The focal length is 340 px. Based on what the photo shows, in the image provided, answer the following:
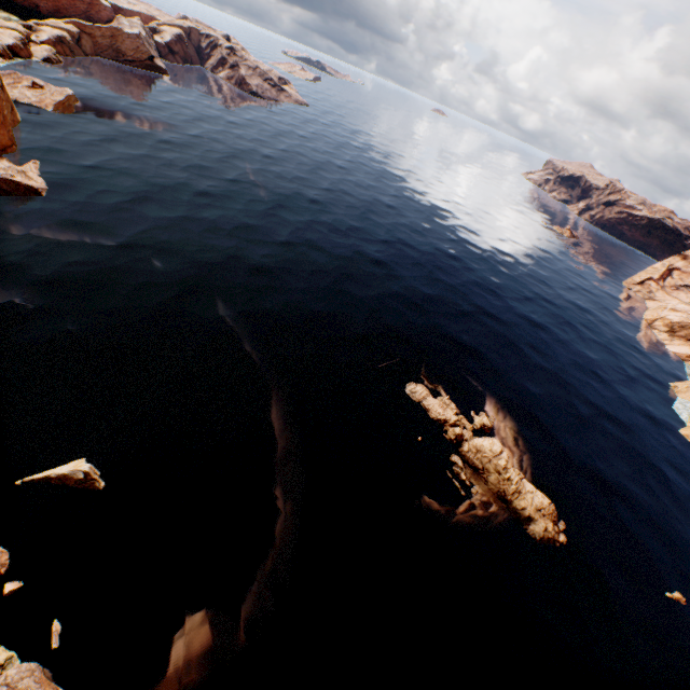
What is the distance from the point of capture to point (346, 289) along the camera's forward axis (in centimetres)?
4547

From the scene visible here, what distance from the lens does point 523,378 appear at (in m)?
43.4

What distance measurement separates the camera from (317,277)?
45.3 m

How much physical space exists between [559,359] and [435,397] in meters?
26.2

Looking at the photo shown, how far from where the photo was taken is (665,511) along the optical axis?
3438cm

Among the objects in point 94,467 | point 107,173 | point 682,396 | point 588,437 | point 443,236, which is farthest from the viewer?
point 443,236

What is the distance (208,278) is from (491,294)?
45.1 m

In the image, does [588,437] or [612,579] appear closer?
[612,579]

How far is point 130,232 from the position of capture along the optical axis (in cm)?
3959

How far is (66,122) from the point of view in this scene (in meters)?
55.0

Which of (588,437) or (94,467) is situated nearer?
(94,467)

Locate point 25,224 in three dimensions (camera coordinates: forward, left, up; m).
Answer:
(34.91, 32.34, 12.16)

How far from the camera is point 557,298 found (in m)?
67.9

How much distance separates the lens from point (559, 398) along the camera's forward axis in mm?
42844

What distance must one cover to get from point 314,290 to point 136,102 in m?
65.9

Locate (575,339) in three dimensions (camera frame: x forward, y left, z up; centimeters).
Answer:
(5688, -3795, 98)

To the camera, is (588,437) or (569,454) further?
(588,437)

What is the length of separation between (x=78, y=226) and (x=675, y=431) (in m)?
77.2

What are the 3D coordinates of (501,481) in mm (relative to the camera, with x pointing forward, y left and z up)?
(28828, -13108, -11396)

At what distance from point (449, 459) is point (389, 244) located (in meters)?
41.3

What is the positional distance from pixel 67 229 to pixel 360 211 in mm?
47193

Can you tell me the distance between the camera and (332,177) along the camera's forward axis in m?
78.0

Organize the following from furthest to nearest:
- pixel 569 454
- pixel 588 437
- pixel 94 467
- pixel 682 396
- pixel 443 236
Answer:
1. pixel 443 236
2. pixel 682 396
3. pixel 588 437
4. pixel 569 454
5. pixel 94 467
